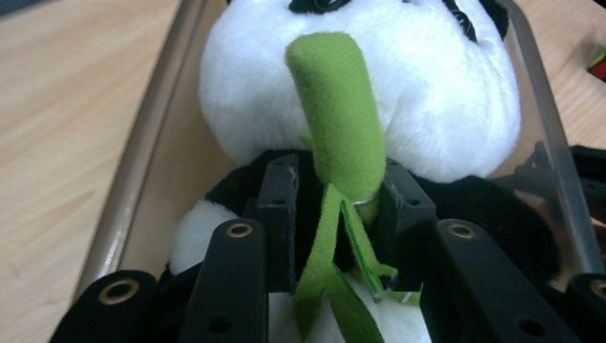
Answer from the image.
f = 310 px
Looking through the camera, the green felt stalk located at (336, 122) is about 77 mm away.
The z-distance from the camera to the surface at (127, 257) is 209 mm.
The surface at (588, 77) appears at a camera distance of 323 mm.
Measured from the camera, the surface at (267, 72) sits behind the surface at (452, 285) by 37 mm.
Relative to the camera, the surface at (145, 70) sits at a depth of 271 mm.
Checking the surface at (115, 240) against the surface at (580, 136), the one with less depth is the surface at (115, 240).
